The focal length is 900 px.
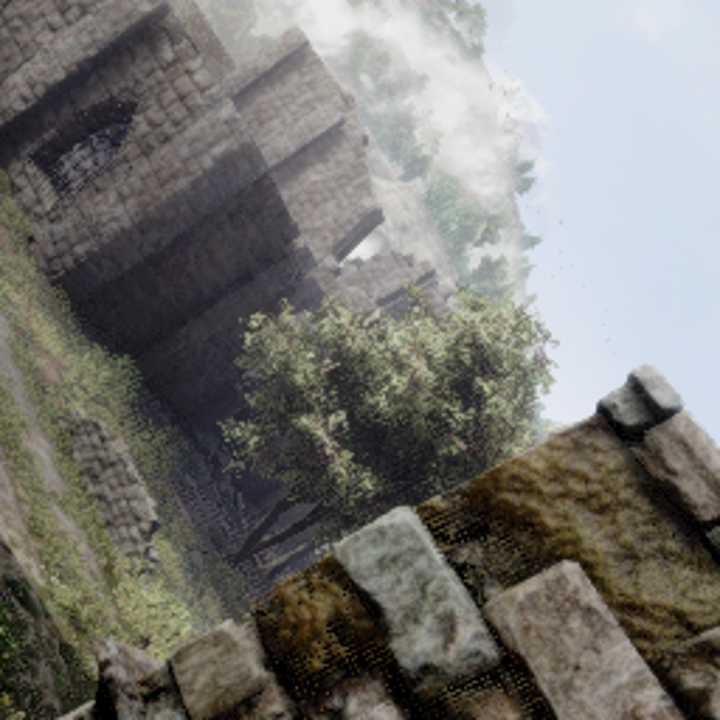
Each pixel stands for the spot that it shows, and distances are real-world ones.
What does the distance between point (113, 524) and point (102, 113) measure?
13.2 metres

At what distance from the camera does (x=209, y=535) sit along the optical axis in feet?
74.0

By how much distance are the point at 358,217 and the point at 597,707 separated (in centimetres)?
4028

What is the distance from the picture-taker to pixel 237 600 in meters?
21.3

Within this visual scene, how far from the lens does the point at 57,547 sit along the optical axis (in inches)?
454

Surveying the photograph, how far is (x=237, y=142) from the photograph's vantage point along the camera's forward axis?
71.1 feet

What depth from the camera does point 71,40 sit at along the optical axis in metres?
24.1

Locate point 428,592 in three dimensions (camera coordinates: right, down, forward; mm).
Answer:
(402, 1383, 5345)

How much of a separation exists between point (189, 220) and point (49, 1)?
26.3ft

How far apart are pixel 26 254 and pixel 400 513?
58.3ft

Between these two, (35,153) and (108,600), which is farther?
(35,153)

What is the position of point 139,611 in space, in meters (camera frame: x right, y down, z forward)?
(-3.22, 3.67, 12.53)

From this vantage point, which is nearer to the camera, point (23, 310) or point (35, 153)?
point (23, 310)

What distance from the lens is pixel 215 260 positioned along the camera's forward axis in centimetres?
2461

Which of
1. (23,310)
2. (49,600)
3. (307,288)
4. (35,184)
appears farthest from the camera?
(307,288)

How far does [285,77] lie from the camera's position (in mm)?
48078

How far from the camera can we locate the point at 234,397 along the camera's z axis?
30795 millimetres

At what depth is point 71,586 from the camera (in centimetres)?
1103

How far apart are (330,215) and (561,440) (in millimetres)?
39689

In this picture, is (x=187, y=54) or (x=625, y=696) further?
(x=187, y=54)

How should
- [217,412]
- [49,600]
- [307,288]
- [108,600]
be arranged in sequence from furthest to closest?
1. [307,288]
2. [217,412]
3. [108,600]
4. [49,600]

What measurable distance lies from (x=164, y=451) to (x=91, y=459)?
6.43m

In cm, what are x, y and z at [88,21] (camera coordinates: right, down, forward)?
(-709, -856, 2420)
